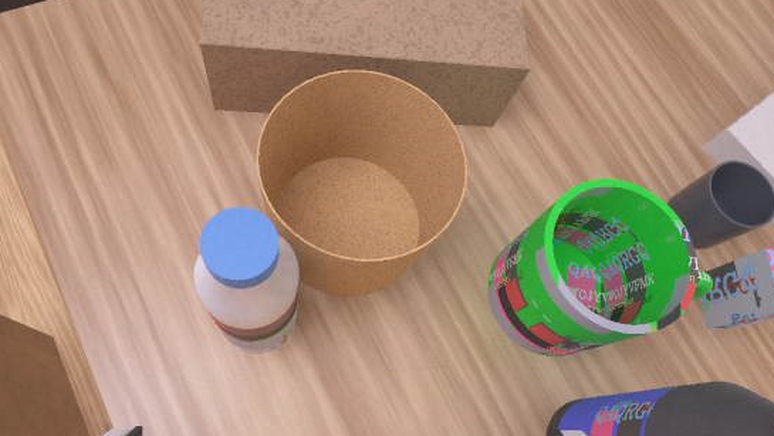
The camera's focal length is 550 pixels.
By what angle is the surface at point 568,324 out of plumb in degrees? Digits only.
0

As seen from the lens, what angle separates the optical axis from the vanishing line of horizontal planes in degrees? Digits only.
66

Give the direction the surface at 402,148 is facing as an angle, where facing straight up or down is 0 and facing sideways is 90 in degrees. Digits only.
87

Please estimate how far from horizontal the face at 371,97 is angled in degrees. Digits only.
88

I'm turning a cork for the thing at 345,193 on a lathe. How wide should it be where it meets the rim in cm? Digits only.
11

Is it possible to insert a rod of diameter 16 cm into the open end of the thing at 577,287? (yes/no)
No.

